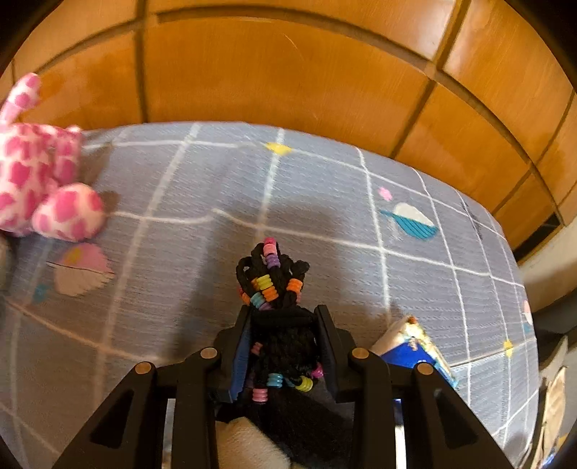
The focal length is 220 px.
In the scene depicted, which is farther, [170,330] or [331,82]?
[331,82]

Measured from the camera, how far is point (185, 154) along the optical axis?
197mm

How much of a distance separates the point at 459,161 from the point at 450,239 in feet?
0.643

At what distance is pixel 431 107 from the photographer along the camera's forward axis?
21.8 centimetres

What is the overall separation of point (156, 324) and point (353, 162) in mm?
257

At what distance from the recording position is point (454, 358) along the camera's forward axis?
13.8 cm

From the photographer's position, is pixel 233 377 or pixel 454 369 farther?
pixel 454 369

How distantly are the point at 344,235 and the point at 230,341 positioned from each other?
13.4cm

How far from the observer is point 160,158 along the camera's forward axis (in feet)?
0.617

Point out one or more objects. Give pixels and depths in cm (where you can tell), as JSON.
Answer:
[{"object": "pink spotted plush", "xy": [43, 194]}, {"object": "blue-and-white packet", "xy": [414, 346], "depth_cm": 11.2}]

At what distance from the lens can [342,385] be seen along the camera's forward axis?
6.2cm

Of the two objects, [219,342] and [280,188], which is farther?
[280,188]

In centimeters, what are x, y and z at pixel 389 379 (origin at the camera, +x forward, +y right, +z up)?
(5.8, 3.5, -4.2)

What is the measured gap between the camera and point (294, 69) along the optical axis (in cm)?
20.3

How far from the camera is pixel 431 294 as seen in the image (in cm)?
16.9

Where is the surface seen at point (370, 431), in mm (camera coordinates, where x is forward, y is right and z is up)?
(40, 22, -46)

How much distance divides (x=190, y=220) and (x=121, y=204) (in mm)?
72

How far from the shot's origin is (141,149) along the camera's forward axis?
19.1cm
